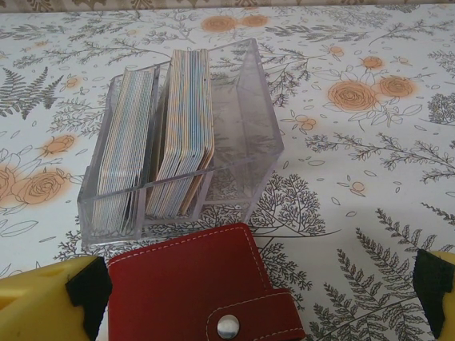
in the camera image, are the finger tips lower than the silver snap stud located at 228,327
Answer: No.
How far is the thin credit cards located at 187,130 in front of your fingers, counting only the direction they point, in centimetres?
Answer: Approximately 7.0 cm.
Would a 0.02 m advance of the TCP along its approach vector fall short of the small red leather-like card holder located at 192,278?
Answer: yes
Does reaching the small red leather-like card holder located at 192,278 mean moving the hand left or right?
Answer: left
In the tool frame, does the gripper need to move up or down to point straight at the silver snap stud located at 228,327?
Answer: Down.
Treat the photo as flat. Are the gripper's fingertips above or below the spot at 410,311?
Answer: Above.
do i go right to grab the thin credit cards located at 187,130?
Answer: no
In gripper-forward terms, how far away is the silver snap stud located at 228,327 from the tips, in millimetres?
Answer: 17 mm forward.
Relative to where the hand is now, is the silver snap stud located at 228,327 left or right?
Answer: Left.
